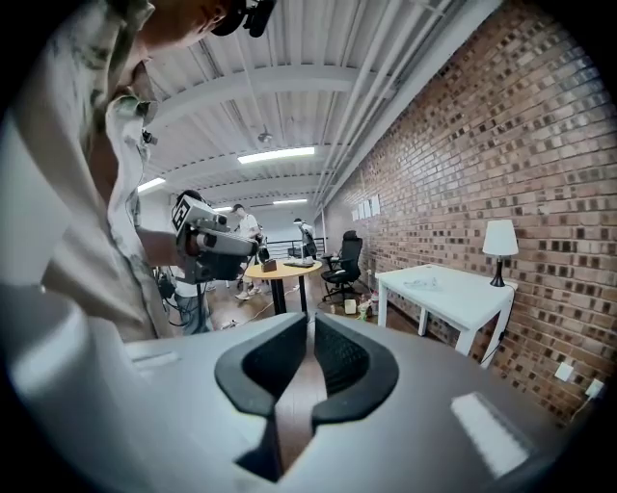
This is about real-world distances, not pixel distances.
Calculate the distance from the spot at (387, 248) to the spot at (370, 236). About 0.51 m, straight-line.
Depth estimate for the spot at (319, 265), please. About 1.74 m from the camera.
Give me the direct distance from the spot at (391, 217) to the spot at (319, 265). roughly 1.10 m
